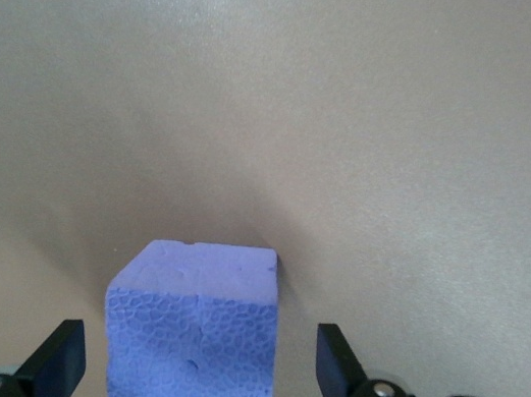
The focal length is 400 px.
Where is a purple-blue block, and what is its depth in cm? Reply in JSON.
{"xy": [193, 308], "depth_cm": 12.5}
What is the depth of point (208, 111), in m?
0.178
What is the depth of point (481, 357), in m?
0.179
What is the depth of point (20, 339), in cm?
20.5
